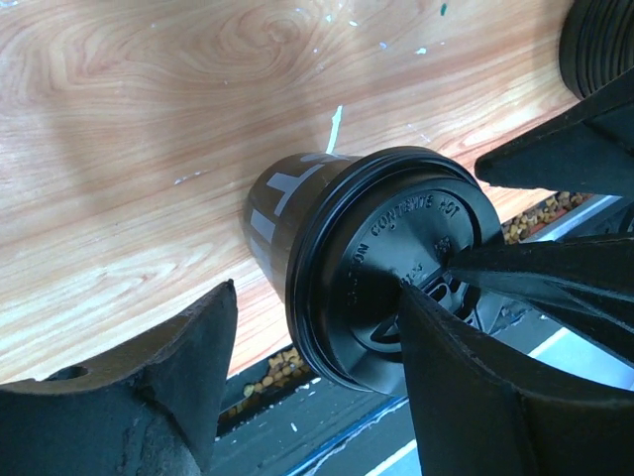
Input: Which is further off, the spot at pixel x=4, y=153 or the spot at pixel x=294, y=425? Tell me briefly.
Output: The spot at pixel x=294, y=425 is farther.
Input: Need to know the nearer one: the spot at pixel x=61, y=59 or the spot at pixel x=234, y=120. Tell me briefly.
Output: The spot at pixel x=61, y=59 is closer to the camera.
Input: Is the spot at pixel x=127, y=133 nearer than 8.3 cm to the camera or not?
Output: No.
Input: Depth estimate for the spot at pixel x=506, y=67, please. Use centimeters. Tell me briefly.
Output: 27.2 cm or so.
